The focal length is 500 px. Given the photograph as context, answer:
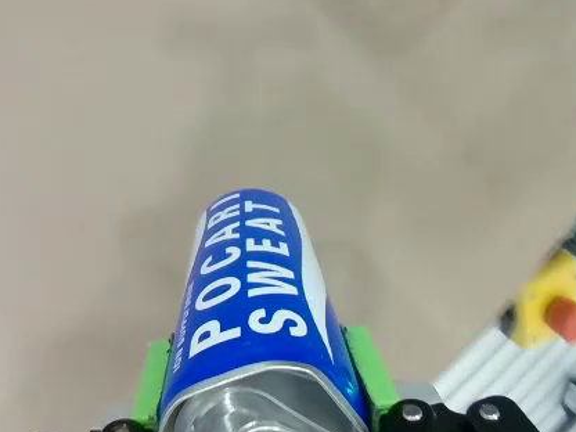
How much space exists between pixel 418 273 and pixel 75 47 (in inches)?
10.19

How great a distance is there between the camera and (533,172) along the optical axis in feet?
1.073

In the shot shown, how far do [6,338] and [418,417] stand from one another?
0.287 metres

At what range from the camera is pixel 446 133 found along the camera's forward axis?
1.019 ft

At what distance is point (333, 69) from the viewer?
11.46 inches

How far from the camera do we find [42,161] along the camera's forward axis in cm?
27.2

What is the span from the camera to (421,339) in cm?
33.5

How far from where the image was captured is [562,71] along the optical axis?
1.044ft

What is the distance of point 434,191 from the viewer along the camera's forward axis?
0.316m

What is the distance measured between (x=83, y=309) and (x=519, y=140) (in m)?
0.311

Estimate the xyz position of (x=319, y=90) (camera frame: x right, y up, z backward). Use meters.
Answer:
(0.019, 0.075, -0.292)

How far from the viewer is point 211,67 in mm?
279

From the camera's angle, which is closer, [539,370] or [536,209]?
[536,209]

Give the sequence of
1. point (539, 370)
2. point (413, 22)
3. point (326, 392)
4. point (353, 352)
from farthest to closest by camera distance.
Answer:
point (539, 370) > point (413, 22) > point (353, 352) > point (326, 392)

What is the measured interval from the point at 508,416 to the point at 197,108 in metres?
0.236

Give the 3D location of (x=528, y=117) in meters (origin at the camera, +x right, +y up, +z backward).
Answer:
(0.169, 0.069, -0.319)

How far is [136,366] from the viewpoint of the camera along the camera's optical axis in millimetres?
305

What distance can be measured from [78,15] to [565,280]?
1.548 ft

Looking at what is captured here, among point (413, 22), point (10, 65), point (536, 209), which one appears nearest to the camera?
point (10, 65)

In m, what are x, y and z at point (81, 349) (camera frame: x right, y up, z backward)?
(-0.133, -0.087, -0.297)

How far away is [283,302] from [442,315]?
0.245m

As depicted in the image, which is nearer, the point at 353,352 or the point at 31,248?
the point at 353,352

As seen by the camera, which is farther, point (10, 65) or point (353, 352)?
point (10, 65)
